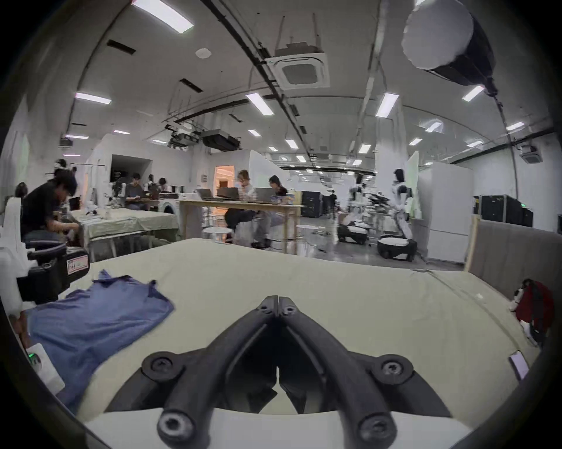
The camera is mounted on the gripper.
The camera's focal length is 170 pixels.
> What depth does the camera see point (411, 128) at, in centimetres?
I'd estimate 484.0 cm.
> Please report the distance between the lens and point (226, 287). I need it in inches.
Approximately 21.0 in.
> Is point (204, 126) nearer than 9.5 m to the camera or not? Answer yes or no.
yes
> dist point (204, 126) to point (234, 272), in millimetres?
Around 7949 mm.
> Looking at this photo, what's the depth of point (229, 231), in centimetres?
167.2 cm from the camera.
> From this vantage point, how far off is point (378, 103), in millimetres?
Somewhere near 4405 mm.
